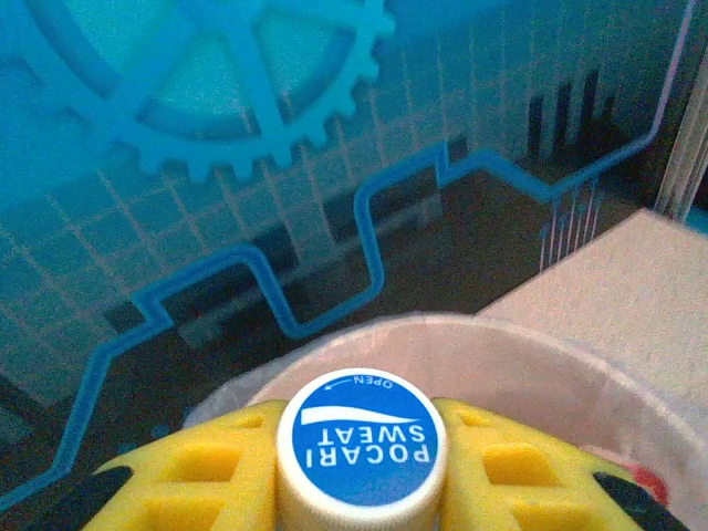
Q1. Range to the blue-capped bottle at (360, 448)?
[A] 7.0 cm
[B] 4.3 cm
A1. [A]

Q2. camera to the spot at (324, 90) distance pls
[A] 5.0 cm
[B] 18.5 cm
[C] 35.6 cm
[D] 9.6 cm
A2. [C]

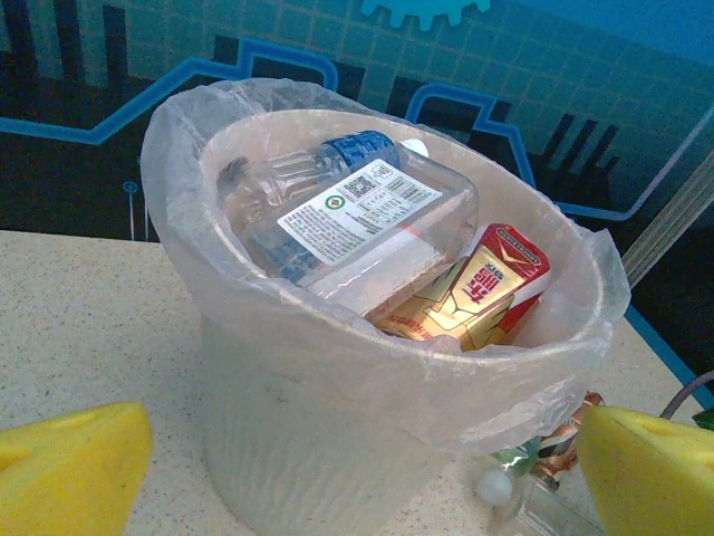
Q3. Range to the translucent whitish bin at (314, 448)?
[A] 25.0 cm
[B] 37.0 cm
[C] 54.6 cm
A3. [A]

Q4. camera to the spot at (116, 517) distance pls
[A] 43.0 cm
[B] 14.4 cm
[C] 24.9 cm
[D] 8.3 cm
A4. [D]

